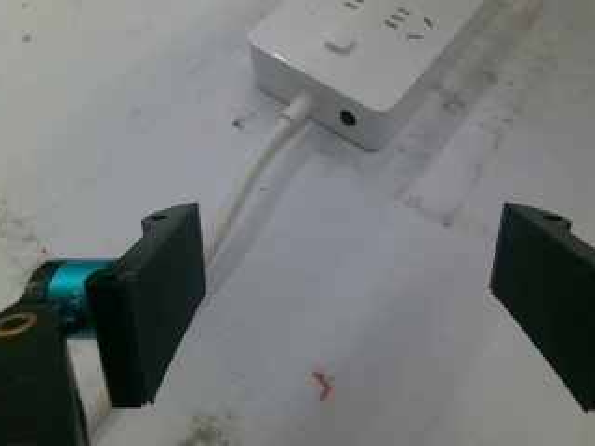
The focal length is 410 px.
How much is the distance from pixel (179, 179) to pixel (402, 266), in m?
Roughly 0.118 m in a straight line.
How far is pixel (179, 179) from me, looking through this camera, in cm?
The camera is 20.6 cm from pixel (179, 179).
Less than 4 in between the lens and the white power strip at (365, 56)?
No
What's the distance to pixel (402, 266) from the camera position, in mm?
180 mm from the camera.
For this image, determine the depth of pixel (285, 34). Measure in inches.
Close to 8.1 in.
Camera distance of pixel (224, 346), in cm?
I'd estimate 16.9 cm.
